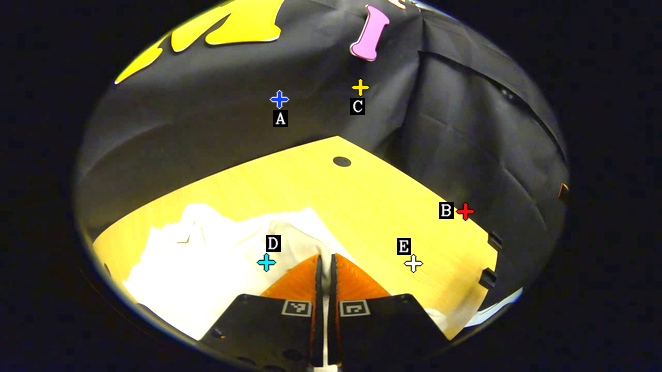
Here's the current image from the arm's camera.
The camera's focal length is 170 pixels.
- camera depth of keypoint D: 0.18 metres
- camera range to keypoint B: 0.78 metres
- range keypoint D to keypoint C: 0.55 metres
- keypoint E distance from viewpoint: 0.23 metres
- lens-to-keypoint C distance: 0.42 metres
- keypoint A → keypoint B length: 1.14 metres
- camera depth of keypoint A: 0.30 metres
